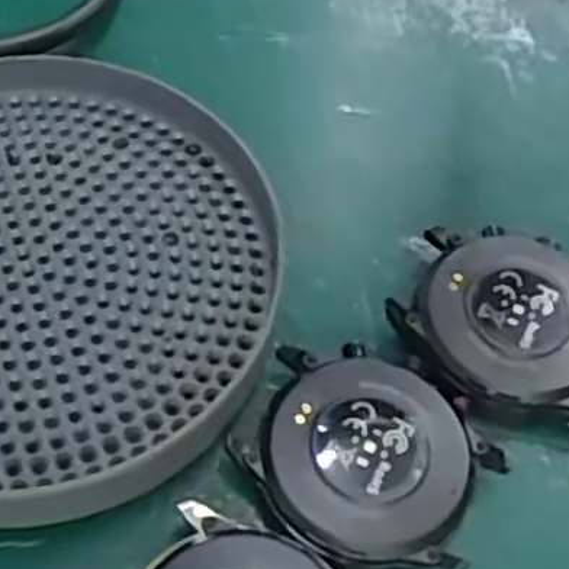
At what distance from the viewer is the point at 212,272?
0.213 m

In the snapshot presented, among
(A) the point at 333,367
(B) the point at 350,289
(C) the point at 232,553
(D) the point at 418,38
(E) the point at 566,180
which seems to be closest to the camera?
(C) the point at 232,553

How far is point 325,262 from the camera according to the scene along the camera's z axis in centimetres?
22.6

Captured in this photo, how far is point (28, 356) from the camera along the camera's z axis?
197 mm

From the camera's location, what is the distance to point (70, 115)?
0.235 m

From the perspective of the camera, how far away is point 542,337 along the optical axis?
207 mm

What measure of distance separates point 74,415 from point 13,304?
31mm

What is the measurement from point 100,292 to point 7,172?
0.042m

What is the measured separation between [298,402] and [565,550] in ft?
0.204

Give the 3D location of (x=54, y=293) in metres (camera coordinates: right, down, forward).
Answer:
(-0.052, 0.002, 0.206)

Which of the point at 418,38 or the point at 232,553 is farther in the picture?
the point at 418,38

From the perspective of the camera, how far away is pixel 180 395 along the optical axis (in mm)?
195

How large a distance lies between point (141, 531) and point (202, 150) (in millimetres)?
96

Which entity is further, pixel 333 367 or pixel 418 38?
pixel 418 38

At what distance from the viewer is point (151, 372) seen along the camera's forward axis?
0.647ft

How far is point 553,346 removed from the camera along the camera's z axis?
0.206m

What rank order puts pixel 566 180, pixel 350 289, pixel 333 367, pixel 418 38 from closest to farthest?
pixel 333 367, pixel 350 289, pixel 566 180, pixel 418 38

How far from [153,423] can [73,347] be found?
2.5cm

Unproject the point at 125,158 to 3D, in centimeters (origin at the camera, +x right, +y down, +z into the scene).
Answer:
(-4.0, -3.1, 22.8)

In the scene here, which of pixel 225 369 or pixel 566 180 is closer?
pixel 225 369

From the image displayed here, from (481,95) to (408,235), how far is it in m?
0.058

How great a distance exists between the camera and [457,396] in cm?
20.2

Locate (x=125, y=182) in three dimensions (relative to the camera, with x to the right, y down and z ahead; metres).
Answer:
(-0.039, -0.025, 0.225)
